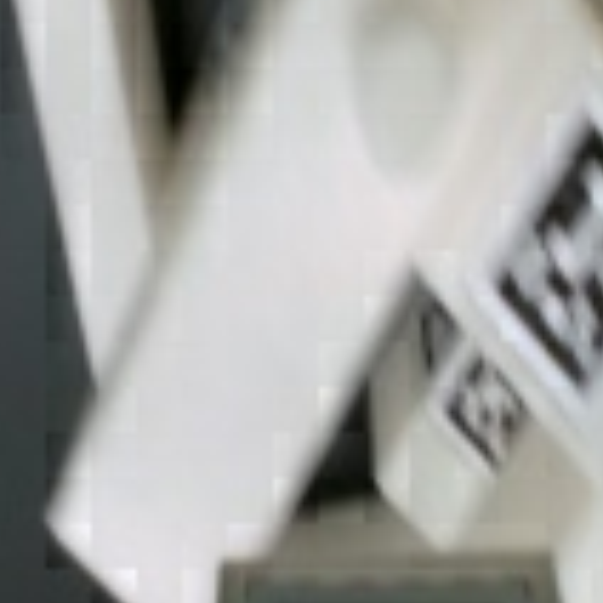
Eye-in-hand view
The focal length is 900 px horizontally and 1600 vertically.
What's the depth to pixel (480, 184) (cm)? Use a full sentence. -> Pixel (480, 184) sits 13.1 centimeters from the camera.
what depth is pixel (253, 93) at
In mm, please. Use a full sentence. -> Pixel (253, 93) sits 130 millimeters from the camera.
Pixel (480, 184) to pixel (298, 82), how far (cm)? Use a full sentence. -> As the crow flies, pixel (480, 184) to pixel (298, 82) is 2.8 centimeters.
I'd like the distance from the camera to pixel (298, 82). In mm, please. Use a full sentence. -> From the lens, pixel (298, 82) is about 129 millimeters away.
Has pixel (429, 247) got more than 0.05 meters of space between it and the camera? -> Yes
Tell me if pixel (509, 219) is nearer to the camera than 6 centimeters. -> No
